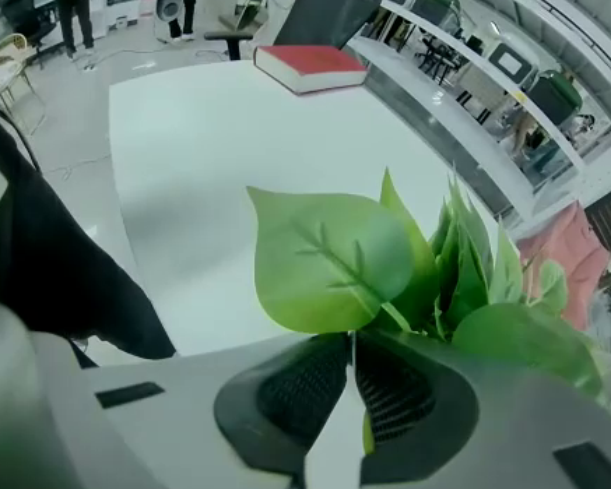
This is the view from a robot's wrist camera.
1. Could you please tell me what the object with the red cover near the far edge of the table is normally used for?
Reading
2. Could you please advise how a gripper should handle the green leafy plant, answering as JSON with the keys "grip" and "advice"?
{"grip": "gentle", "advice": "Close the jaws lightly and move slowly so the leaves don't bend or tear."}
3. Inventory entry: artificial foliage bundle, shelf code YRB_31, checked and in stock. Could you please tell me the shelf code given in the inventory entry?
YRB_31
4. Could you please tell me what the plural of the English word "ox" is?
Oxen
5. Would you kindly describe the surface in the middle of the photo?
It is a plain white tabletop in a bright indoor room.
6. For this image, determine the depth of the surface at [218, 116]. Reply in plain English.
The surface at [218, 116] is at a depth of 32.4 cm.
